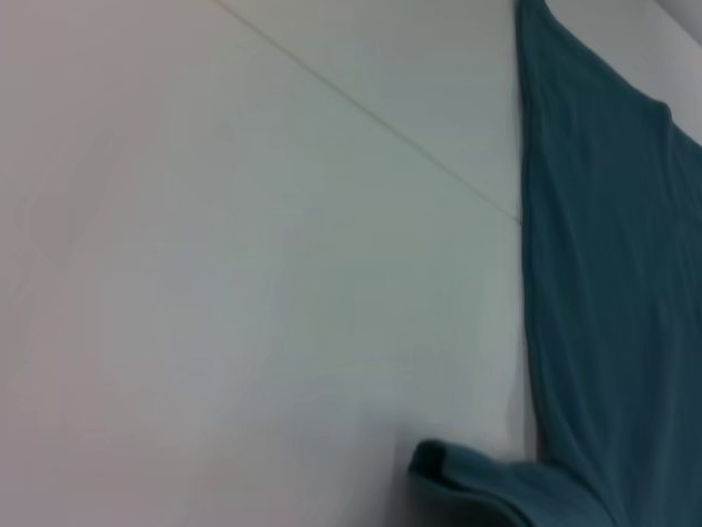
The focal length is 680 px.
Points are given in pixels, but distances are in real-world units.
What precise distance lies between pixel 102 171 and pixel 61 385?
8.0cm

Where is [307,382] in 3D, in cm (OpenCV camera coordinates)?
(-1.6, 4.3, 24.8)

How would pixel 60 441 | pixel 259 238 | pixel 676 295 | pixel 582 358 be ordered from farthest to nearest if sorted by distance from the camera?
pixel 676 295, pixel 582 358, pixel 259 238, pixel 60 441

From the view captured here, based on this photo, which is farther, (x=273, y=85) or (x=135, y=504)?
(x=273, y=85)

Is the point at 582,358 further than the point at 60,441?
Yes

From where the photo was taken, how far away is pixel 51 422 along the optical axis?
0.615ft

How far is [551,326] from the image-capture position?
0.361 m

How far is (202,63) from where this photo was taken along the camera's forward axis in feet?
0.970

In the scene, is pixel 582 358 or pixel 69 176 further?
pixel 582 358

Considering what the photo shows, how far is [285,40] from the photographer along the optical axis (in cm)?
34.1

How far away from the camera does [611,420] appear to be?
352 mm

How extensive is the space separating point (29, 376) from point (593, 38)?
600mm

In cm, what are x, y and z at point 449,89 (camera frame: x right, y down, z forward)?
(6.1, -10.7, 42.2)

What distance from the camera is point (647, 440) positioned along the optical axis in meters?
0.363

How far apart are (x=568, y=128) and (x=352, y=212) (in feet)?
0.847

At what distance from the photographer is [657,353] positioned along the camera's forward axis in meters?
0.419

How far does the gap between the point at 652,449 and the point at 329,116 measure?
240 millimetres

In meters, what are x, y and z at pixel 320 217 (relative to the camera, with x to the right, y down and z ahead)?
(-0.013, -0.020, 0.294)

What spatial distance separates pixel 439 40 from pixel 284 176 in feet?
0.678

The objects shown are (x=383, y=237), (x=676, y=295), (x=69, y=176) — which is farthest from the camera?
(x=676, y=295)

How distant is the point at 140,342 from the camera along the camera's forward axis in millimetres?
215

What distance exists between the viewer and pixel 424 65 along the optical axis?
41.8 cm

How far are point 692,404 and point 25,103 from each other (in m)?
0.390
